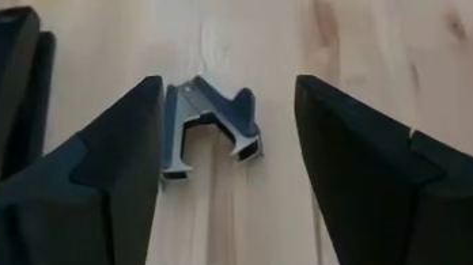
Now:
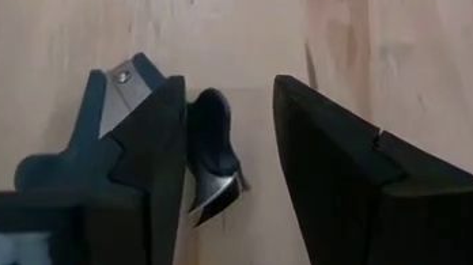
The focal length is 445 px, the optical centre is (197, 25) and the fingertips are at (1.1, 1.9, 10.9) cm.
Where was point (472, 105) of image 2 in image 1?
[401, 114]
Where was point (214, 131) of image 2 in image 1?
[248, 108]
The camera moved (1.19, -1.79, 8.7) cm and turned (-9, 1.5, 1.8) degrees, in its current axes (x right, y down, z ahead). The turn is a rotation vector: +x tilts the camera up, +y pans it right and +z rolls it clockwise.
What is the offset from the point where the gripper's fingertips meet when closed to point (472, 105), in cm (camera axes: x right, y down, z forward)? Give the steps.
In image 1: (401, 114)
Lens distortion: small
Without the rotation = (401, 114) rotated by (9, -1.5, -1.8) degrees = (385, 36)
Disparity in x = 385 − 472 = -87 px
Pixels from centre = 385 − 197 = 188 px
Depth = (focal length × move right − pixels from centre × move ahead) ÷ disparity = (445 × 1.19 − 188 × 8.7) ÷ (-87) = (529.55 − 1635.6) ÷ (-87) = -1106.05 ÷ (-87) = 12.7 cm
Right of the camera = (x − centre x) × depth ÷ focal length = (472 − 197) × 12.7 ÷ 445 = 7.8 cm
Down from the camera = (y − centre y) × depth ÷ focal length = (105 − 25) × 12.7 ÷ 445 = 2.3 cm
From the fingertips = (right, down, depth) − fingertips = (7.8, 2.3, 12.7) − (1.1, 1.9, 10.9) = (6.7, 0.4, 1.8) cm
Between the fingers? no
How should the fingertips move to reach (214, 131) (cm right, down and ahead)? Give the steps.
In image 1: (248, 108)
Lens distortion: small
Without the rotation = (248, 108) rotated by (9, -1.5, -1.8) degrees = (237, 36)
Disparity in y = 36 − 131 = -95 px
Pixels from centre = 36 − 25 = 11 px
Depth = (focal length × move down − pixels from centre × move ahead) ÷ disparity = (445 × (-1.79) − 11 × 8.7) ÷ (-95) = (-796.55 − 95.7) ÷ (-95) = -892.25 ÷ (-95) = 9.4 cm
Right of the camera = (x − centre x) × depth ÷ focal length = (214 − 197) × 9.4 ÷ 445 = 0.4 cm
Down from the camera = (y − centre y) × depth ÷ focal length = (131 − 25) × 9.4 ÷ 445 = 2.2 cm
From the fingertips = (right, down, depth) − fingertips = (0.4, 2.2, 9.4) − (1.1, 1.9, 10.9) = (-0.7, 0.3, -1.5) cm
Between the fingers? yes
